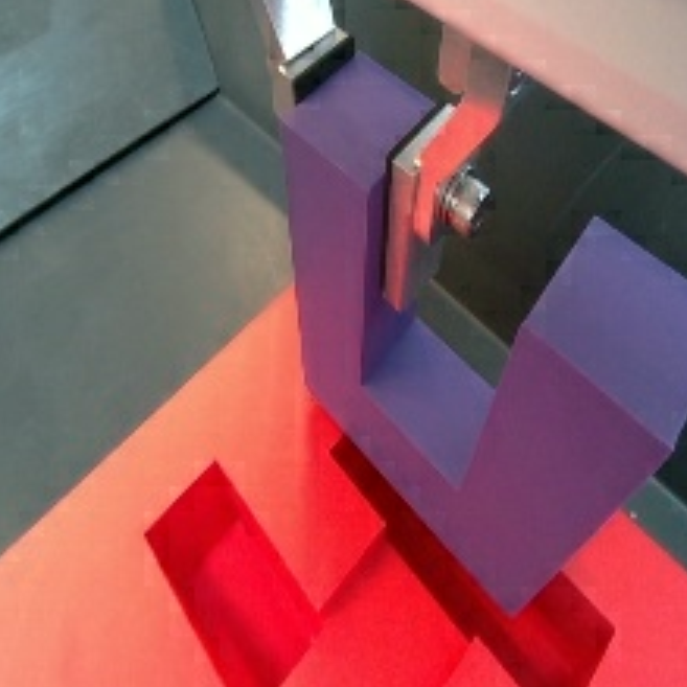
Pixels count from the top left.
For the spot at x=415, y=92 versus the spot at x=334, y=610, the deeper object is the spot at x=334, y=610.
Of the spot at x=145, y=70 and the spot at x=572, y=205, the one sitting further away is the spot at x=145, y=70.
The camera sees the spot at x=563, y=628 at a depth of 18.9 centimetres.
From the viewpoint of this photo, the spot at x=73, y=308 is 30.6 centimetres away.
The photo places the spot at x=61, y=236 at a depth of 33.8 centimetres.
